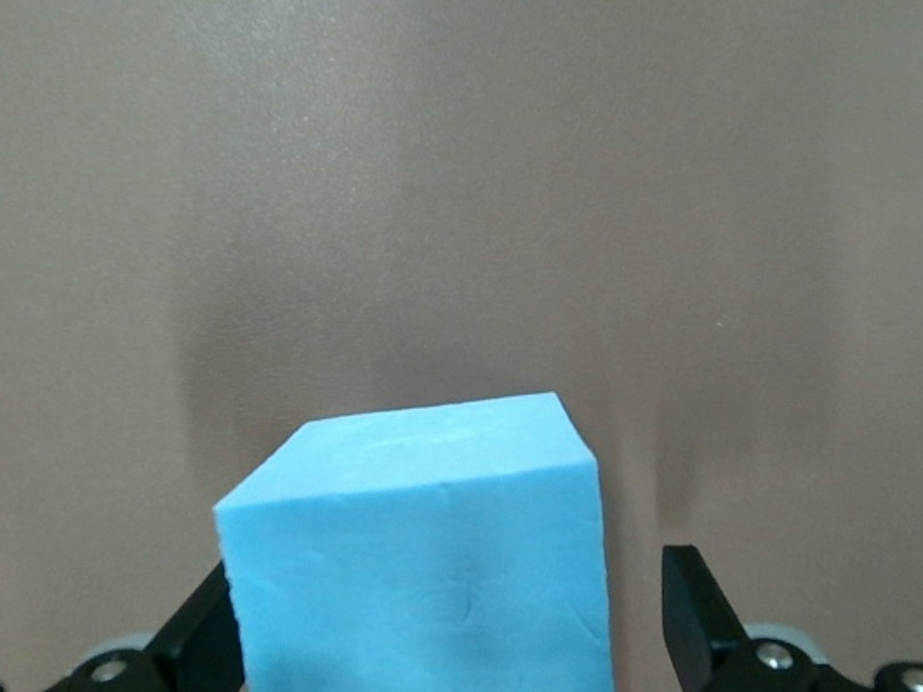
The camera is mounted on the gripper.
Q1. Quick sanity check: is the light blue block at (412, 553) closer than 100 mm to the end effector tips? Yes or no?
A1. Yes

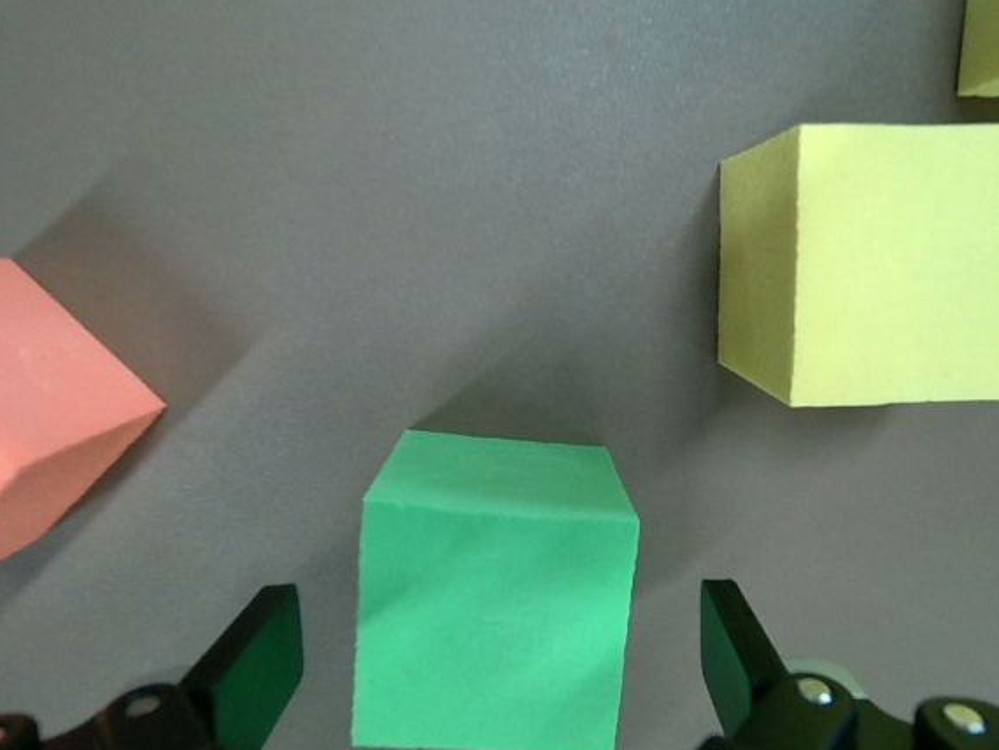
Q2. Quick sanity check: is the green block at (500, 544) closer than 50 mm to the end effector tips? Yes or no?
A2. Yes

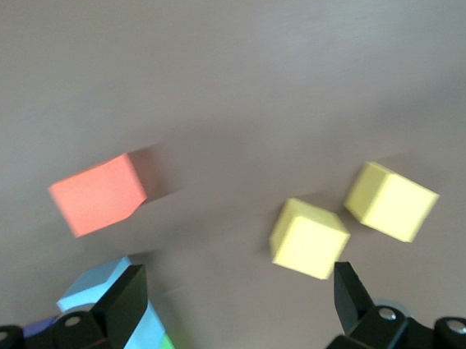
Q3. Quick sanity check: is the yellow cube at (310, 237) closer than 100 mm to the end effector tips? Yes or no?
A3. No

